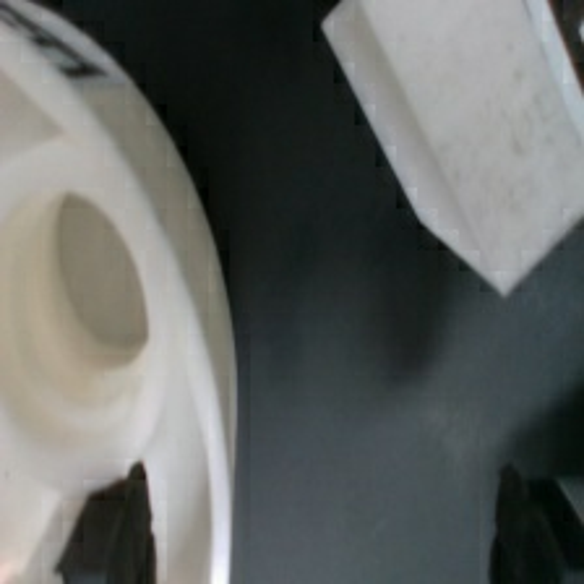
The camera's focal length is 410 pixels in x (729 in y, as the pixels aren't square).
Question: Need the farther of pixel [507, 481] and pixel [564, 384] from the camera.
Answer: pixel [564, 384]

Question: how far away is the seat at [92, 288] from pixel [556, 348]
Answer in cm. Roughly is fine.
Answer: 12

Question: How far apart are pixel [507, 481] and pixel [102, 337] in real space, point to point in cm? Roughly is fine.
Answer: 9

